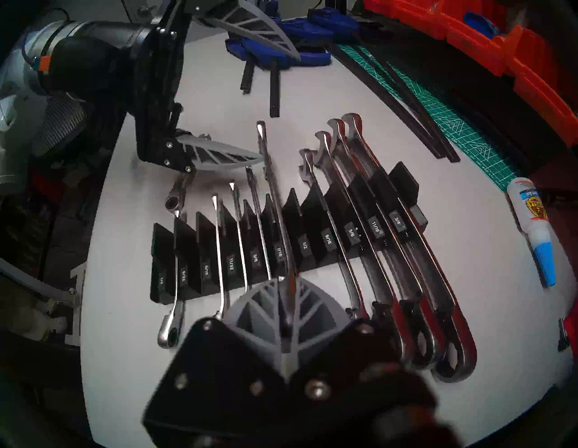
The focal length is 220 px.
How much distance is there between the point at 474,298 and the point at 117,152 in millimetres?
459

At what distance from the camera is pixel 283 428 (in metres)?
0.04

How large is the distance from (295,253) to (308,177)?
0.08 meters

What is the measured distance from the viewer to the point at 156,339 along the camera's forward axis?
0.516ft

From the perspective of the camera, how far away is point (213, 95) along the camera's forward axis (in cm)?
34.2

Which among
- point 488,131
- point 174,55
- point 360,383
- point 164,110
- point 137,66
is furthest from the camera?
point 488,131

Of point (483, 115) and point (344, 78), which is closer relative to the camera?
point (483, 115)

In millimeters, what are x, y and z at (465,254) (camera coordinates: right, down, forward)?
(150, 26, 163)

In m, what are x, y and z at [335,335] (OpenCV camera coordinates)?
(0.017, 0.038, 0.071)

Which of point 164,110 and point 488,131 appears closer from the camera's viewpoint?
point 164,110

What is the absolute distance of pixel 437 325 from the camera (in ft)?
0.38

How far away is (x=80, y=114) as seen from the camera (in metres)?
1.07

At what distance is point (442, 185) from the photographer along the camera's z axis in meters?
0.20

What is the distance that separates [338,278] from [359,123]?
0.491 feet

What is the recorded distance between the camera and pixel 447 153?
0.713ft

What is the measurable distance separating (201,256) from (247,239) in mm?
37

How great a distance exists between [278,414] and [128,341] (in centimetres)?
17.8

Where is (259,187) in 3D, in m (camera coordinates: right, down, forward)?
(-0.026, -0.036, 0.224)

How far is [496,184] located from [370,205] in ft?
0.52

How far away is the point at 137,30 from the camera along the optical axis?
114 mm

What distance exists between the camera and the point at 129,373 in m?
0.14

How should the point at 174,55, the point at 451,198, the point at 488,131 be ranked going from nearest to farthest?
1. the point at 174,55
2. the point at 451,198
3. the point at 488,131

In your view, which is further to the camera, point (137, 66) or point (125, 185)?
point (125, 185)
